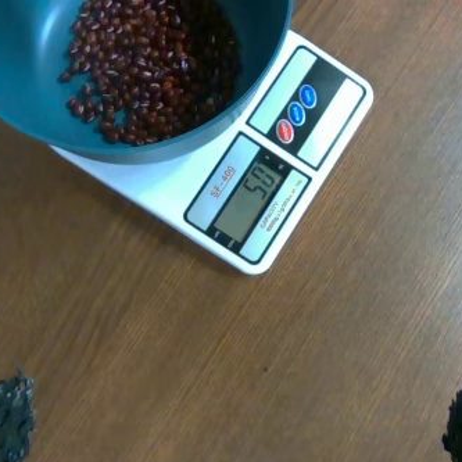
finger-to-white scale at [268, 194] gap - 20 cm
